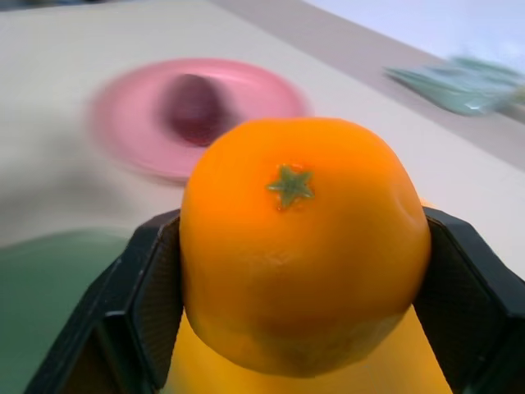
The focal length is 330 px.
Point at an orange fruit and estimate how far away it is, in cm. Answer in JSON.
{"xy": [305, 234], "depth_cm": 6.5}
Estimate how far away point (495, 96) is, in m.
0.39
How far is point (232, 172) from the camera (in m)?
0.07
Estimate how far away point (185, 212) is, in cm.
7.7
